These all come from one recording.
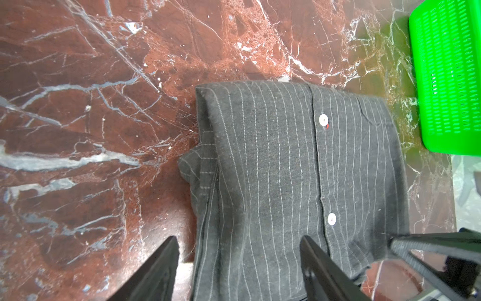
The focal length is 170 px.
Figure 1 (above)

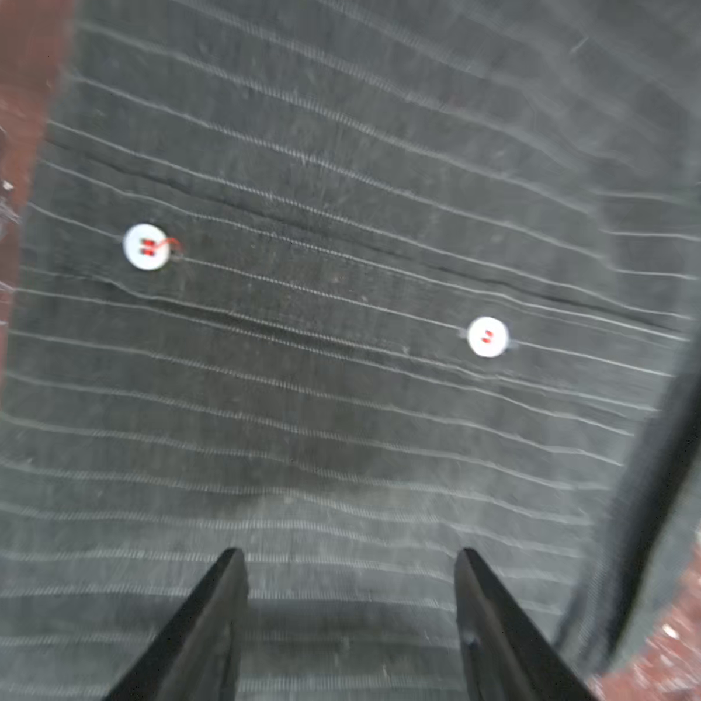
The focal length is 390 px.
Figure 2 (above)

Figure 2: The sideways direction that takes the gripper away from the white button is right.
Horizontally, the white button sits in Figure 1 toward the right.
